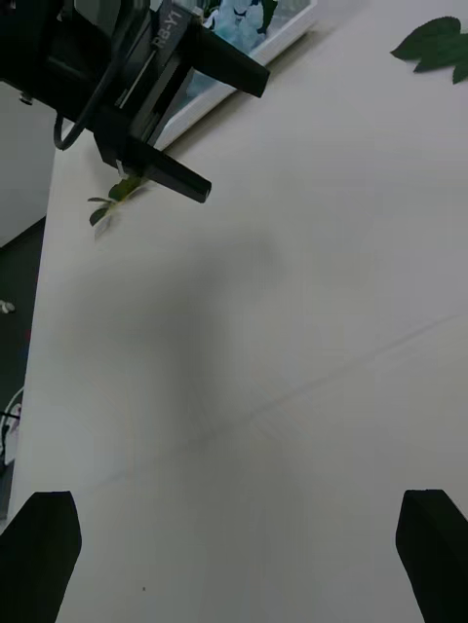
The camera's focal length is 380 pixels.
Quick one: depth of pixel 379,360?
10.4 in

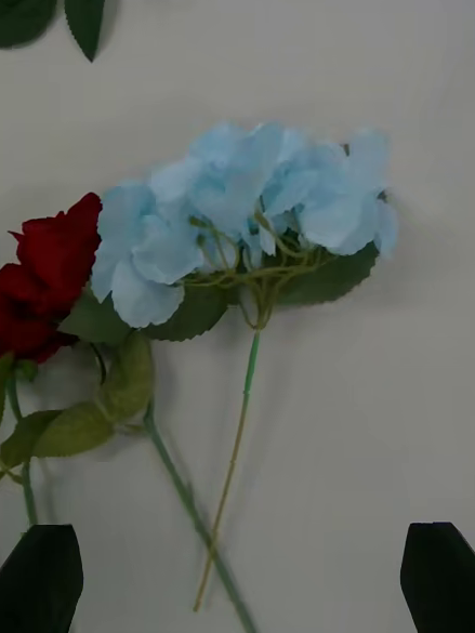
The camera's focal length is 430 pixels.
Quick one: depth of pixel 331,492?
10.7 in

